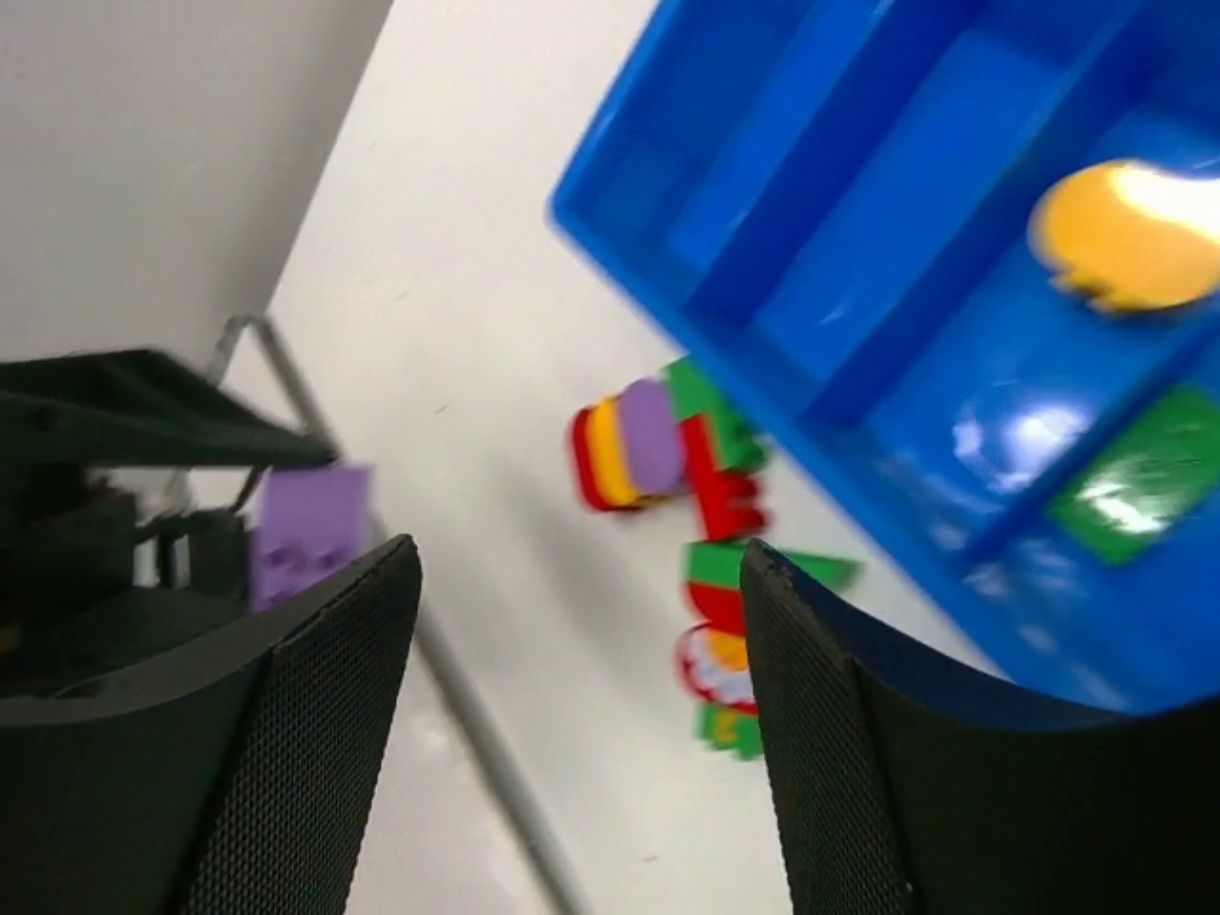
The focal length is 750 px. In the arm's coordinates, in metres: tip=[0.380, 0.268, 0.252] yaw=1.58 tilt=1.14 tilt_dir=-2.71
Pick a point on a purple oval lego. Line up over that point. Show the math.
Purple oval lego: at (645, 414)
Going straight down, the gripper lands at: (877, 548)
Gap right in the image ≈ -0.146 m
Gap up in the image ≈ 0.069 m
Image right, in the arm's axes = (cos(yaw), sin(yaw)) = (cos(1.58), sin(1.58)) = (-0.009, 1.000)
Image up, in the arm's axes = (-sin(yaw), cos(yaw)) = (-1.000, -0.009)
Move = gap right × image right + gap up × image up = -0.146 × (-0.009, 1.000) + 0.069 × (-1.000, -0.009) = (-0.068, -0.147) m
New position = tip + move = (0.380, 0.268) + (-0.068, -0.147) = (0.312, 0.121) m
Distance to move = √((-0.068)² + (-0.147)²) = 0.162 m
Already lined up (within 0.02 m)? 0.162 ≥ 0.02, so no
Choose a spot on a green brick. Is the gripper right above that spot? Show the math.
Green brick: at (1158, 467)
Going straight down, the gripper lands at: (877, 548)
Gap right in the image ≈ 0.075 m
Gap up in the image ≈ 0.030 m
Image right, in the arm's axes = (cos(yaw), sin(yaw)) = (cos(1.58), sin(1.58)) = (-0.009, 1.000)
Image up, in the arm's axes = (-sin(yaw), cos(yaw)) = (-1.000, -0.009)
Move = gap right × image right + gap up × image up = 0.075 × (-0.009, 1.000) + 0.030 × (-1.000, -0.009) = (-0.031, 0.075) m
New position = tip + move = (0.380, 0.268) + (-0.031, 0.075) = (0.349, 0.343) m
Distance to move = √((-0.031)² + 0.075²) = 0.081 m
Lined up (within 0.02 m)? 0.081 ≥ 0.02, so no
